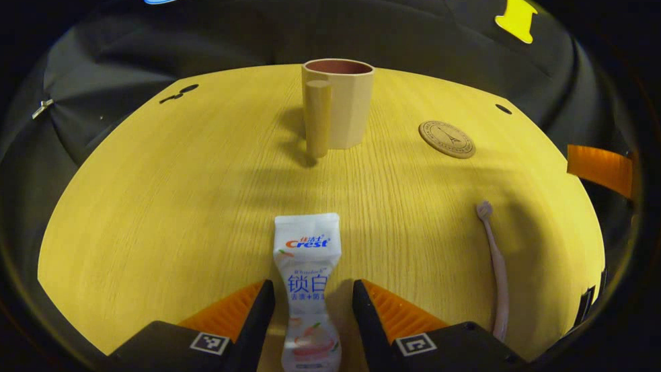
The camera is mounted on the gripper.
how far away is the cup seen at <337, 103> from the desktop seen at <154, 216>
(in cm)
23.3 centimetres
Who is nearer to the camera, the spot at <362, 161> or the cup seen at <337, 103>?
the cup seen at <337, 103>
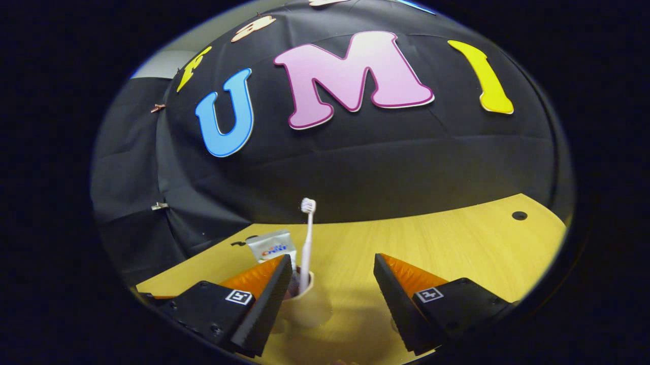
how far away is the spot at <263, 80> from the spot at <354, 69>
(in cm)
26.2 centimetres
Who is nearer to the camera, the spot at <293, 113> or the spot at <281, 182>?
the spot at <293, 113>
